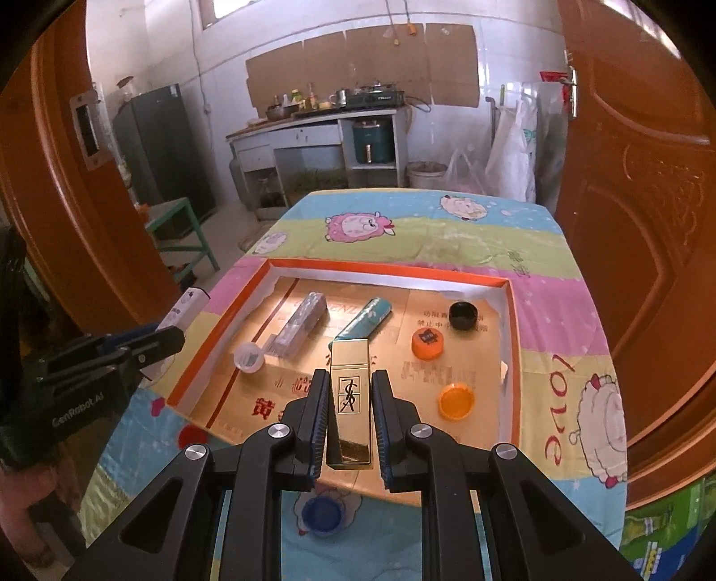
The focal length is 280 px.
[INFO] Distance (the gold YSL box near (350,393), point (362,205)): 45.7 centimetres
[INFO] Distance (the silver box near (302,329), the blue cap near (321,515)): 17.4 centimetres
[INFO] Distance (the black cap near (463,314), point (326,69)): 213.8 centimetres
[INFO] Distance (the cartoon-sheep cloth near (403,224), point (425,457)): 40.8 centimetres
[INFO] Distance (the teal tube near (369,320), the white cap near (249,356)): 12.5 centimetres
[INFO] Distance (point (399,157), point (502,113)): 69.5 centimetres
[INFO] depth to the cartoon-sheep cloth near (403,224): 43.0 centimetres
